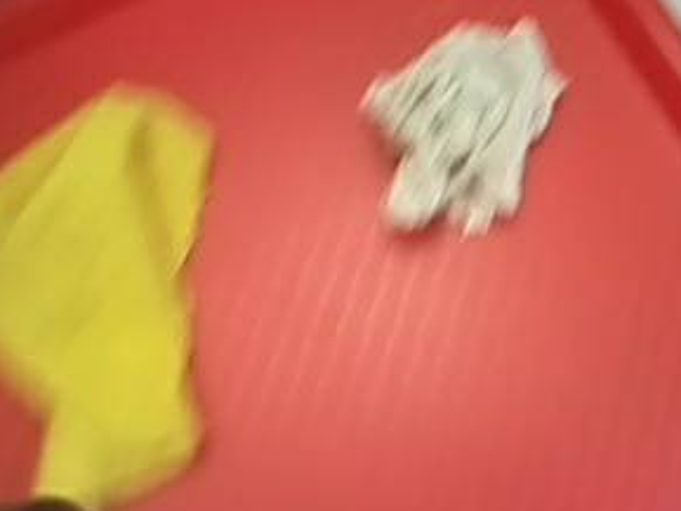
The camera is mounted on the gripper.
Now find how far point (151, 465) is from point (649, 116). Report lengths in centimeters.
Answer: 19.9 centimeters
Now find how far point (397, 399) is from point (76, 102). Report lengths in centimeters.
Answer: 15.1 centimeters
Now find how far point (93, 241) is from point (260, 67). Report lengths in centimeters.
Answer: 8.4 centimeters
